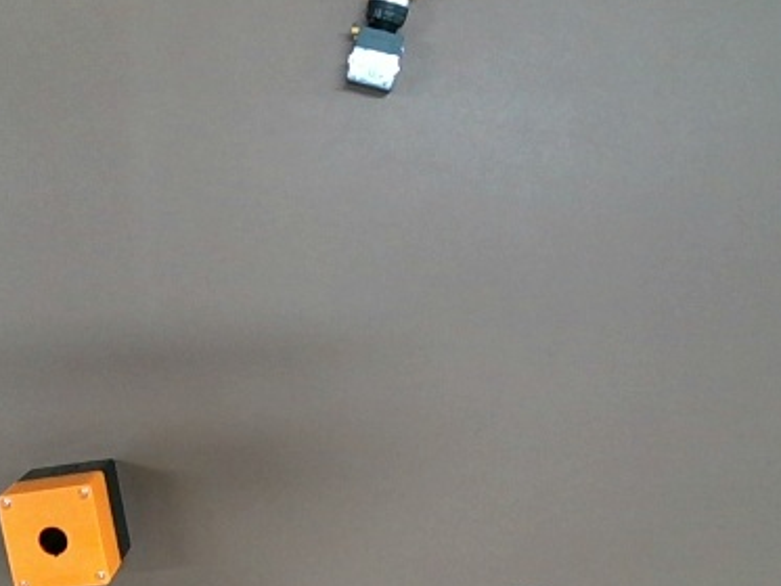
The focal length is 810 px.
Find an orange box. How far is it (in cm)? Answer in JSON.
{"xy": [63, 524], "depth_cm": 58.9}
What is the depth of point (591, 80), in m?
0.599
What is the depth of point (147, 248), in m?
0.624
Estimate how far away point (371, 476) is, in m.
0.645
